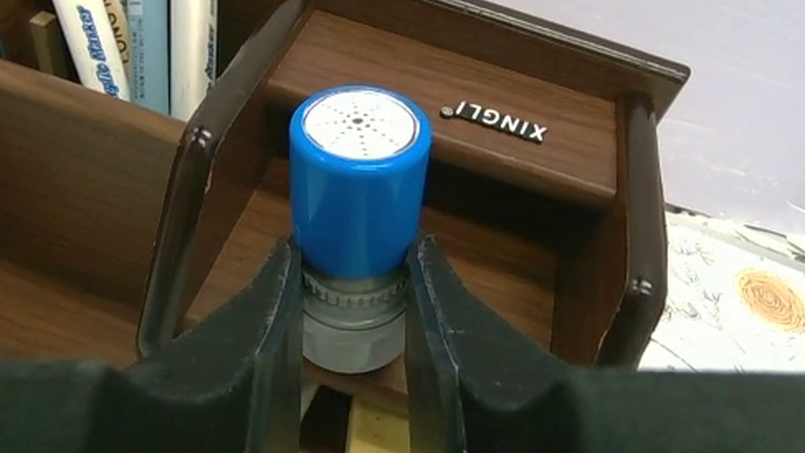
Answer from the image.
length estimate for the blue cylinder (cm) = 4
